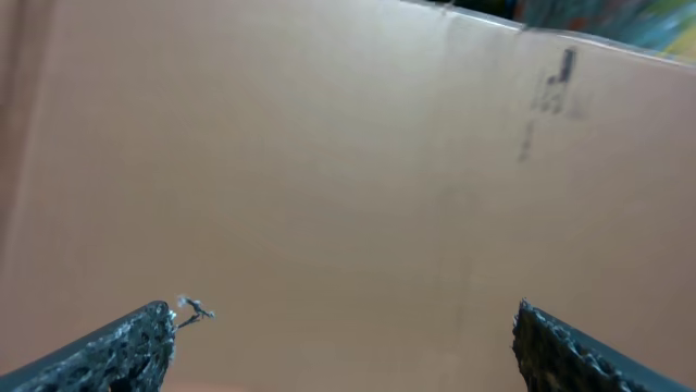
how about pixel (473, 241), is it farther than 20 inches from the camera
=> yep
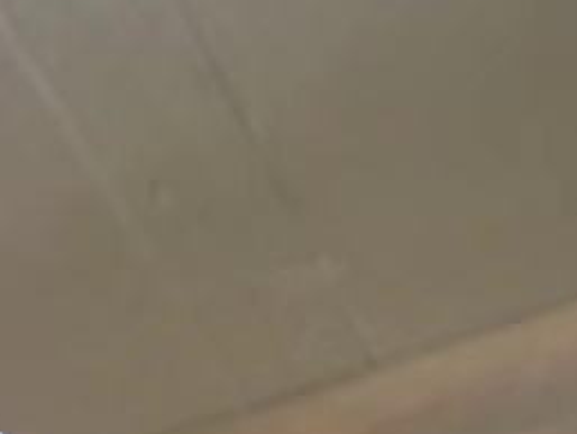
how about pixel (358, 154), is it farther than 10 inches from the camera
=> yep
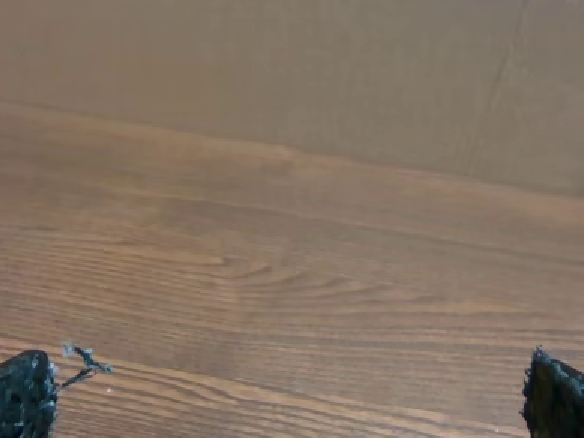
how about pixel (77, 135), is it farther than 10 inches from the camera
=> yep
